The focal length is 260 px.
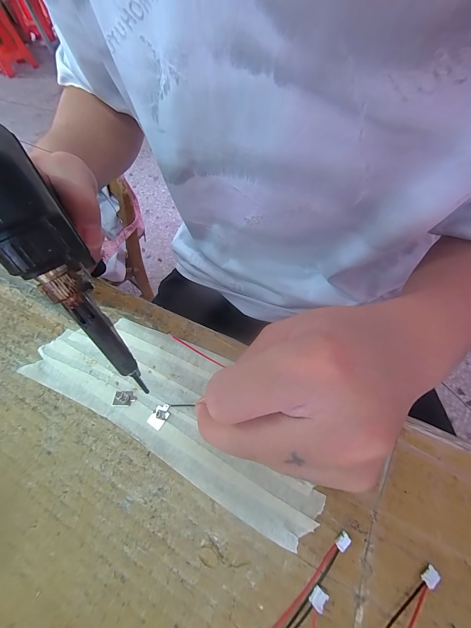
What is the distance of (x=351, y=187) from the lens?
0.203 metres

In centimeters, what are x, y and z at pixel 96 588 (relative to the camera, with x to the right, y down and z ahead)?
(-6.5, 12.8, 12.0)

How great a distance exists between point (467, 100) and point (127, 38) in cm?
22.0

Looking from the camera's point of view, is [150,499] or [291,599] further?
[150,499]

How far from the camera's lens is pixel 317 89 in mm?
156

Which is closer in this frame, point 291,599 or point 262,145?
point 291,599

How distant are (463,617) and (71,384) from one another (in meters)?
0.229

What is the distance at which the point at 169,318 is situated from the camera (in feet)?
0.635

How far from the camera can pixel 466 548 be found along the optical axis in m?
0.120

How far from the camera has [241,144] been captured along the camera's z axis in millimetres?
209

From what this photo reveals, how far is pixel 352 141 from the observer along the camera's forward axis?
0.565 feet

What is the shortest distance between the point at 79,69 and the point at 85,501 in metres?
0.373

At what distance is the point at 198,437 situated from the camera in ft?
0.493

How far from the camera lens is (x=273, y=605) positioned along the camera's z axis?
0.114m

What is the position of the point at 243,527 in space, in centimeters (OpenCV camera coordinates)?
(0.4, 10.7, 12.9)

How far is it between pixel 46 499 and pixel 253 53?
0.282 meters

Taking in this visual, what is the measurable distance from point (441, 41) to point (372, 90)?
3.2 centimetres

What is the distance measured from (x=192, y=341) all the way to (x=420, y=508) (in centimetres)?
15.5

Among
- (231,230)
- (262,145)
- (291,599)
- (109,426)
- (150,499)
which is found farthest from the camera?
(231,230)

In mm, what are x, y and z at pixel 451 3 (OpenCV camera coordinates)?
(93, -134, 111)

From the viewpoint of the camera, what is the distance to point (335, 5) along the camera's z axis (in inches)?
4.94

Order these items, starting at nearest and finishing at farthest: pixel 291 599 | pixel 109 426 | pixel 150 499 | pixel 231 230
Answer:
1. pixel 291 599
2. pixel 150 499
3. pixel 109 426
4. pixel 231 230
